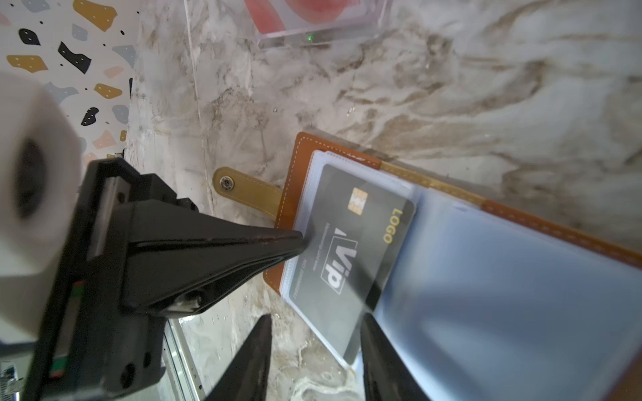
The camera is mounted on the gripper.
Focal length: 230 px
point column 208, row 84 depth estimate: 22.5 cm
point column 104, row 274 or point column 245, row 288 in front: Point column 104, row 274
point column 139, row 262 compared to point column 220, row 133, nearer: Point column 139, row 262
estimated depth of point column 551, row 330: 6.8 cm
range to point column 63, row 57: 39.6 cm
